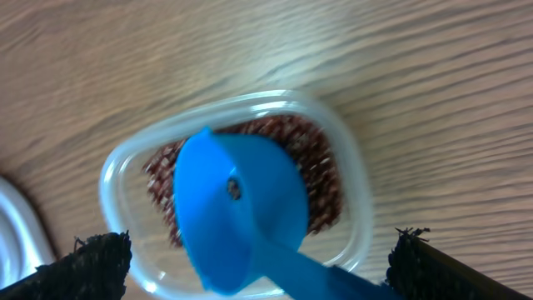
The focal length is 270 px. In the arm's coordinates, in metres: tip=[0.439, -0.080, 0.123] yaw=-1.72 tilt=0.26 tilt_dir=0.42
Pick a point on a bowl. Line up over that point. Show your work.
Bowl: at (161, 271)
Where the gripper would land: (287, 158)
Gap right in the picture ≈ -0.120 m
Gap up in the picture ≈ -0.121 m
Picture right, in the arm's axes = (cos(yaw), sin(yaw)) = (cos(-1.72), sin(-1.72)) = (-0.149, -0.989)
Picture up, in the arm's axes = (-sin(yaw), cos(yaw)) = (0.989, -0.149)
Move = gap right × picture right + gap up × picture up = -0.120 × (-0.149, -0.989) + (-0.121) × (0.989, -0.149) = (-0.102, 0.137) m
Target = tip + move = (0.439, -0.080) + (-0.102, 0.137) = (0.337, 0.057) m
Length of the move = √((-0.102)² + 0.137²) = 0.171 m
Lined up to begin with (within 0.02 m)? 0.171 ≥ 0.02, so no
